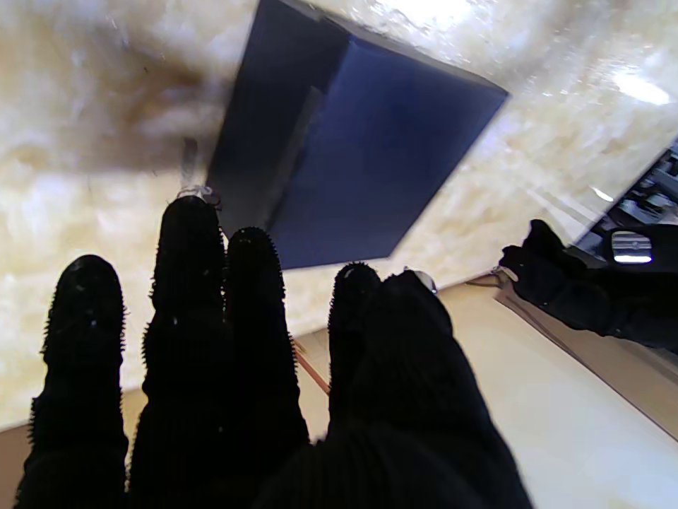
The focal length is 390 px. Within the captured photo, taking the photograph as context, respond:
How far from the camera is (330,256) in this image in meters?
0.256

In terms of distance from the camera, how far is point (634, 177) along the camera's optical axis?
0.821 meters

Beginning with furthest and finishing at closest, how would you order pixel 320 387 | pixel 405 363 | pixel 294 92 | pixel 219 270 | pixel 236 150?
pixel 320 387, pixel 236 150, pixel 294 92, pixel 219 270, pixel 405 363

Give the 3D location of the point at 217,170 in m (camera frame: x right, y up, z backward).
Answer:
(-0.076, 0.053, -0.233)

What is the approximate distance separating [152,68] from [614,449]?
634 mm

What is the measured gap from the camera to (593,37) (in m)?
0.389

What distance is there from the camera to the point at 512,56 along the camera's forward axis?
341 mm

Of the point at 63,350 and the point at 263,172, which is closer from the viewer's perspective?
the point at 63,350

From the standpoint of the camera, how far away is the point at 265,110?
19.4cm

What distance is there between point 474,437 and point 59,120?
21.4 cm

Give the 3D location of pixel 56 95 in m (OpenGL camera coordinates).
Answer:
(-0.133, 0.075, -0.164)

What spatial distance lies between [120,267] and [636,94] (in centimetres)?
63.5

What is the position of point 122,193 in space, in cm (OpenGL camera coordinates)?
(-13.1, 3.7, -21.9)

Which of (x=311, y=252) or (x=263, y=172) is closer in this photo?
(x=263, y=172)

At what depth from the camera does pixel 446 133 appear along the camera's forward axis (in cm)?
22.9

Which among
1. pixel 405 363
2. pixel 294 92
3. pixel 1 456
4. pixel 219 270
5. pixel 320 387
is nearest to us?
pixel 405 363

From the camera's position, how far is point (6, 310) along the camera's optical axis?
22.5 cm

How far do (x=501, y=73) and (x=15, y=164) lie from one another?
36.2 centimetres

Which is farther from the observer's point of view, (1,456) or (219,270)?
(1,456)

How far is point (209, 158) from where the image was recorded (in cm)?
23.7

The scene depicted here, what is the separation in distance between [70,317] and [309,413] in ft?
1.319

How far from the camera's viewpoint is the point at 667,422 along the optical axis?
557 mm

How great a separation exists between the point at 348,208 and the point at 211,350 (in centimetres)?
15.3
